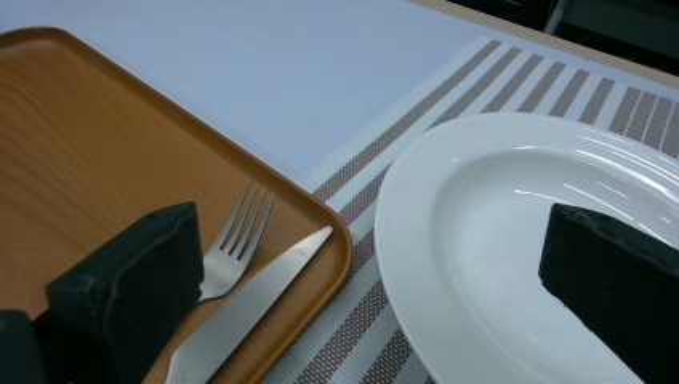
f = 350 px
[request] checking depth order, the tray or the knife nearer the camera?
[reply] The knife is nearer.
[request] how big is the fork lengthwise
Report lengths in cm.
[reply] Approximately 7.2 cm.
